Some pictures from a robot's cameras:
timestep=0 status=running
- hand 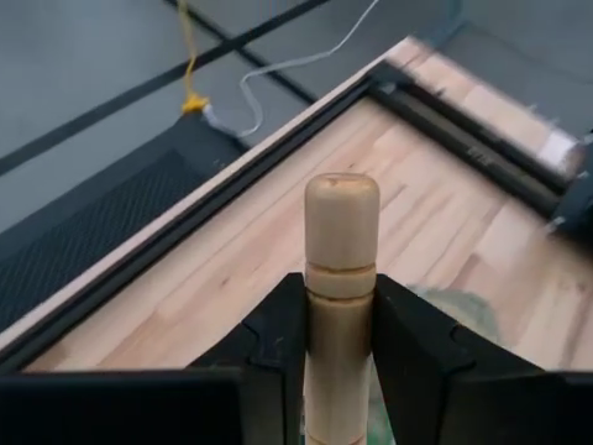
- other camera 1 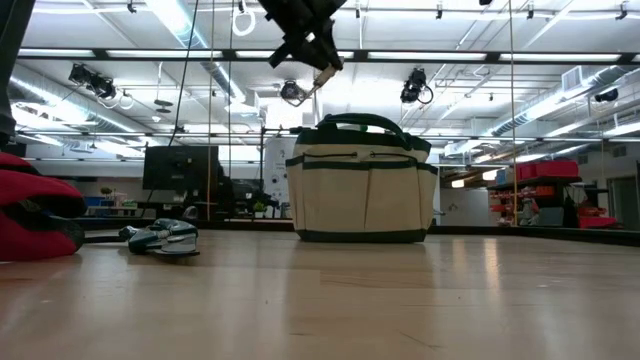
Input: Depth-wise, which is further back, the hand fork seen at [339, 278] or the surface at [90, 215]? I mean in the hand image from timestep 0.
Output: The surface at [90, 215], by depth.
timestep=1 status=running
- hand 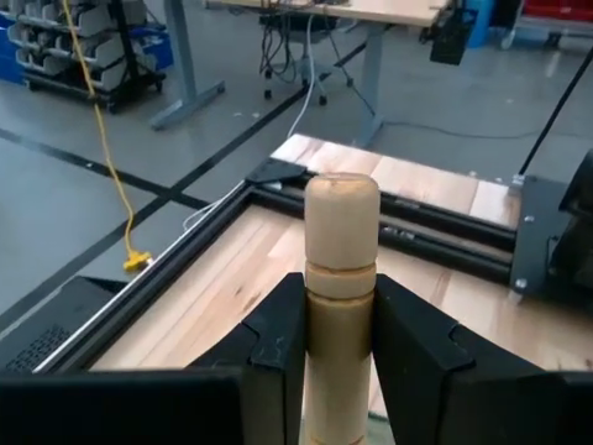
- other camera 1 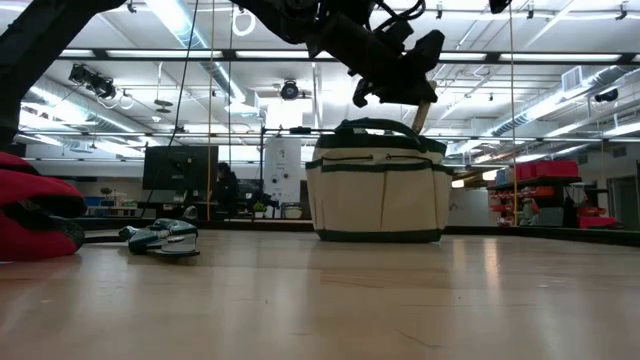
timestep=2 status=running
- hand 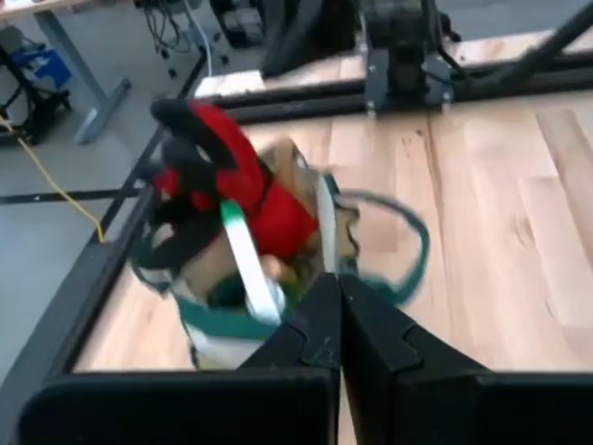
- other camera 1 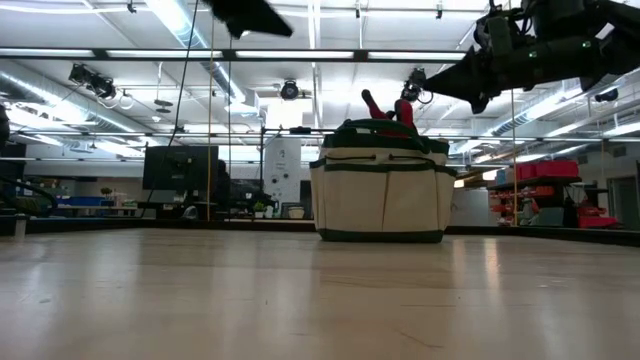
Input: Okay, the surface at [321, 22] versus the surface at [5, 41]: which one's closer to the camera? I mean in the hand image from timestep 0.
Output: Closer: the surface at [5, 41]
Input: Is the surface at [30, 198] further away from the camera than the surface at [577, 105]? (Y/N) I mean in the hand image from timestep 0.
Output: N
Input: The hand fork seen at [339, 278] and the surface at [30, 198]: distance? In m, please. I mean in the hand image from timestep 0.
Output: About 1.54 meters.
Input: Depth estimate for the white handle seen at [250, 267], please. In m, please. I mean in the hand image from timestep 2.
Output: Looks like 0.26 meters.
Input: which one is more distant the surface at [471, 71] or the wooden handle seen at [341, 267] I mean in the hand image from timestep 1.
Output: My answer is the surface at [471, 71].
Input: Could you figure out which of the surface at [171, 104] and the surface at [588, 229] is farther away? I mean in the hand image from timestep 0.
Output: Looks like the surface at [171, 104].
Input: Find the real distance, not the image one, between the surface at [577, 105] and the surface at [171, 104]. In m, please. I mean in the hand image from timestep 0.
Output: That's roughly 2.07 meters.
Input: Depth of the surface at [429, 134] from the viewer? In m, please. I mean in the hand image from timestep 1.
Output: About 2.39 meters.
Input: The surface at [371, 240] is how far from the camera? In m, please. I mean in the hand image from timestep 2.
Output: Close to 0.46 meters.
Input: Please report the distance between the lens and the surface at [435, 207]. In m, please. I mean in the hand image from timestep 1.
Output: 0.46 meters from the camera.
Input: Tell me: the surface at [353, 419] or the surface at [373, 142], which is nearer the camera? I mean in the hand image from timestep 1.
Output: Should be the surface at [353, 419].
